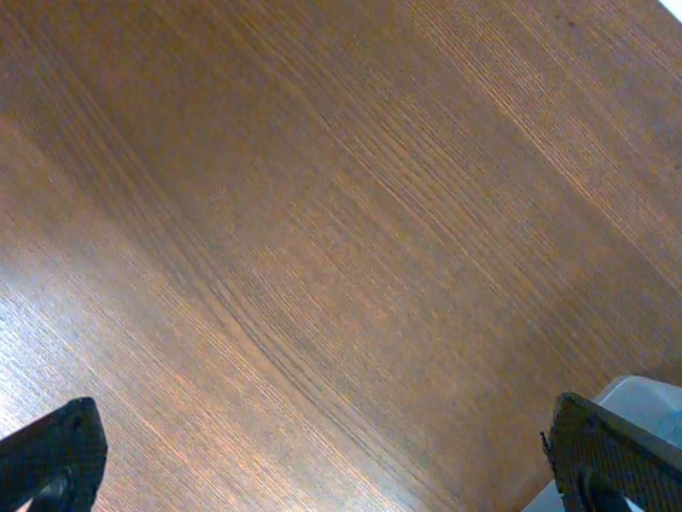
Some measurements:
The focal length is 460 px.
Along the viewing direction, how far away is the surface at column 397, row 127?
The surface at column 397, row 127 sits 36.7 cm from the camera.
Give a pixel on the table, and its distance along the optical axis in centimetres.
column 300, row 214, 36.7 cm
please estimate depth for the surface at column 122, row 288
The depth of the surface at column 122, row 288 is 36.5 cm.
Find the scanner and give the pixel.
I can't see the scanner here.
